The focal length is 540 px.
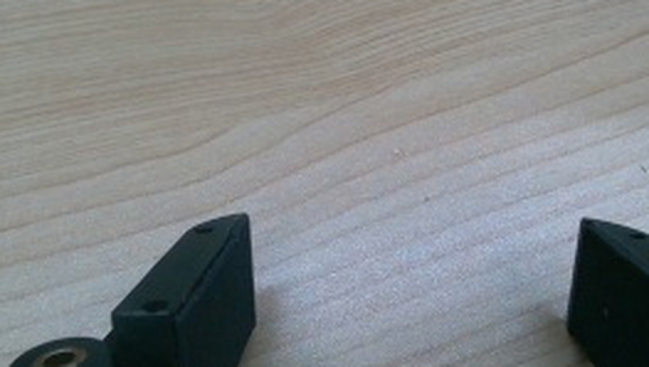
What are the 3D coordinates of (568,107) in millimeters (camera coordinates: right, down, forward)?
(63, -20, 135)

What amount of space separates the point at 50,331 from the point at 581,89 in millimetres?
138

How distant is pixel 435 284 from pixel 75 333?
7.5cm

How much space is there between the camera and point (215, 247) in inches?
3.22

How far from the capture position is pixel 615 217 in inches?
4.61

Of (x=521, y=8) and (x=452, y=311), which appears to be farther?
(x=521, y=8)

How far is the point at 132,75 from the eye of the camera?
0.15m

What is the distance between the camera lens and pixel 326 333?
0.352 ft

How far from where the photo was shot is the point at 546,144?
12.9cm

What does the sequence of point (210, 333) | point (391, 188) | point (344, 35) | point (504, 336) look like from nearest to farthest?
point (210, 333), point (504, 336), point (391, 188), point (344, 35)

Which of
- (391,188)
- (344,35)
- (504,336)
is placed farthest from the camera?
(344,35)

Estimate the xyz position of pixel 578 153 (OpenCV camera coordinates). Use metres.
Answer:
(0.062, -0.007, 0.127)

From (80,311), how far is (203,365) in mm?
55

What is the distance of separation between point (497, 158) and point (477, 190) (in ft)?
0.04

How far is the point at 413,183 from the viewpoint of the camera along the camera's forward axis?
125 millimetres

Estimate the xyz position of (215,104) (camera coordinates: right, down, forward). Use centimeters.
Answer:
(-2.8, -2.0, 14.2)

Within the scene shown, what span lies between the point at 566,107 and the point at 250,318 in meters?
0.10

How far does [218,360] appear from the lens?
7.6 centimetres

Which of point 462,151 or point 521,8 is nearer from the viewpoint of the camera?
point 462,151

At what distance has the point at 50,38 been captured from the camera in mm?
159

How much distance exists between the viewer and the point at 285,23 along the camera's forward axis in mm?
158

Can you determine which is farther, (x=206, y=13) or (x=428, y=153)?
(x=206, y=13)

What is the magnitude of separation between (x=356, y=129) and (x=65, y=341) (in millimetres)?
86
